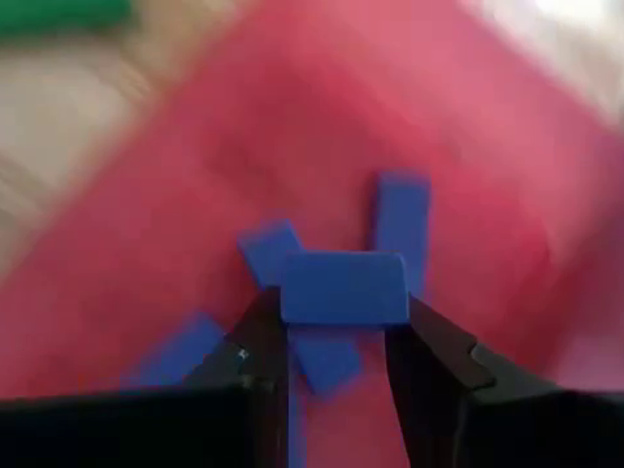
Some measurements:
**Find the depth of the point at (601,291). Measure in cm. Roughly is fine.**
It's roughly 20 cm from the lens.

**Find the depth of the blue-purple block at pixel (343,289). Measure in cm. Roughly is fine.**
It's roughly 8 cm from the lens.

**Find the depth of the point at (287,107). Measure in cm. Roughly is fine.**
It's roughly 21 cm from the lens.

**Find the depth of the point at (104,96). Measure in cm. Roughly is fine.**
It's roughly 19 cm from the lens.

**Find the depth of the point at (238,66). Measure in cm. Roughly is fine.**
It's roughly 20 cm from the lens.

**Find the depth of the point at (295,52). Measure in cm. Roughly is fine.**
It's roughly 21 cm from the lens.

